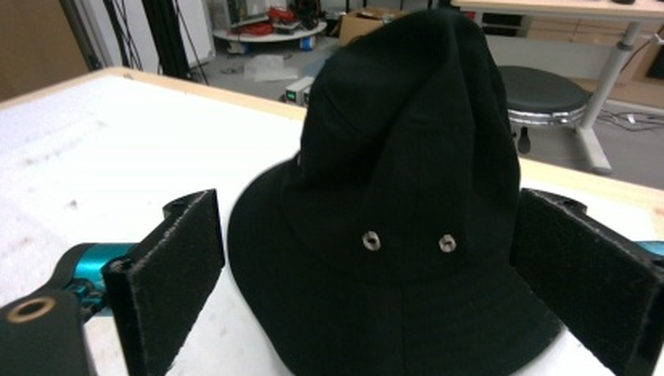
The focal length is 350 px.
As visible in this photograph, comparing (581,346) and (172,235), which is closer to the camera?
(172,235)

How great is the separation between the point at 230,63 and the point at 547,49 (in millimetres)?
2022

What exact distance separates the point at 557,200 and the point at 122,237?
0.32 meters

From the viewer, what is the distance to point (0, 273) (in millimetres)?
266

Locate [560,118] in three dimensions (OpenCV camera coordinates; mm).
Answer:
(568, -174, 866)

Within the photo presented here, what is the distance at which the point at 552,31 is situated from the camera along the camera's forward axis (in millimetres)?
1603

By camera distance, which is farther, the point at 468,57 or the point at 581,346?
the point at 581,346

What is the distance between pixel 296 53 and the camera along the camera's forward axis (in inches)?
107.77

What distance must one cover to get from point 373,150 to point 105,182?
30.4 cm

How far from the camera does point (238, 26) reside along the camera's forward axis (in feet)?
8.96

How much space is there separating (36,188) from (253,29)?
2.70 m

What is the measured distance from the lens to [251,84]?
7.430 feet

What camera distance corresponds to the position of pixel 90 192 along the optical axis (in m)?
0.35

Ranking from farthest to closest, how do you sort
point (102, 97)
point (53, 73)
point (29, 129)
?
point (53, 73) → point (102, 97) → point (29, 129)

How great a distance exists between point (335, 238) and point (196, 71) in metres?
2.57

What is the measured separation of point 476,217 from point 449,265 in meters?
0.04

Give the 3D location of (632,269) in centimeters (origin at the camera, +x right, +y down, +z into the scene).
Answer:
(5.4, 1.4, 6.2)

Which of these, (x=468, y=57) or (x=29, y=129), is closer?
(x=468, y=57)

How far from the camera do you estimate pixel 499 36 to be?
1551 millimetres

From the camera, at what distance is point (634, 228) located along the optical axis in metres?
0.29

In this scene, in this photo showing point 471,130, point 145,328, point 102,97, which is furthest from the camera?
point 102,97

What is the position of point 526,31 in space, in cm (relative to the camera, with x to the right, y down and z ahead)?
(91.3, -73.6, 163.1)

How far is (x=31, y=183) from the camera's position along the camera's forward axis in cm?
35.8
